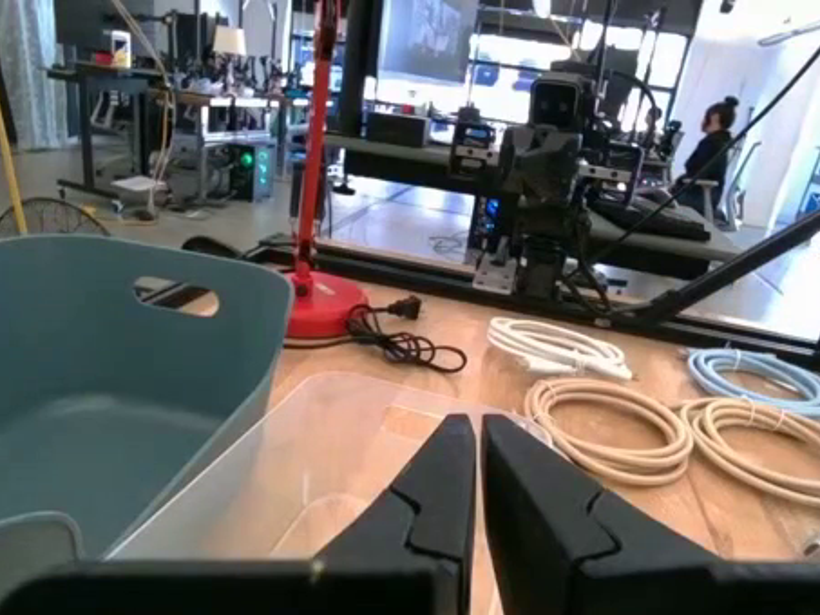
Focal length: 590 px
Does the TCP fall short of the teal bin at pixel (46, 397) after 5.3 inches along its heading? Answer: Yep
how much left or right till im lined up with the teal bin
In inches, please. Use a full sentence. Answer: The left/right gap between the gripper fingers and the teal bin measures 10.3 inches left.
